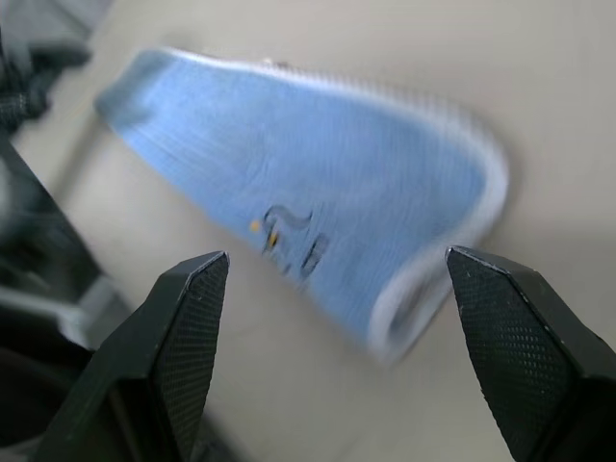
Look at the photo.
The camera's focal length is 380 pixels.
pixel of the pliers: pliers not found
towel in frame: true
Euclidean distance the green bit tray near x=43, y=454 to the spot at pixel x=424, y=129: green bit tray not visible
